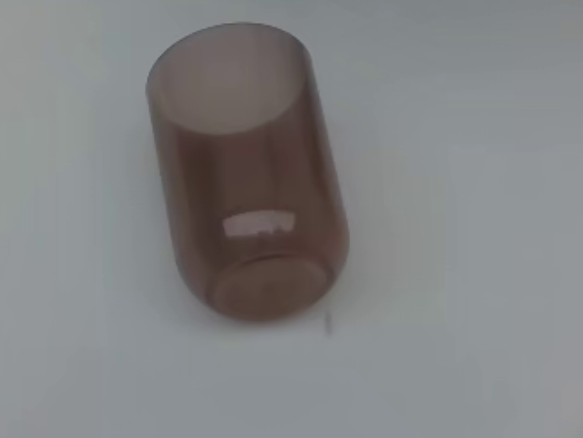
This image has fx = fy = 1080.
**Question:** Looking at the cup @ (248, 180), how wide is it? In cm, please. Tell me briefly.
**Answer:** That'd be about 6.6 centimeters.

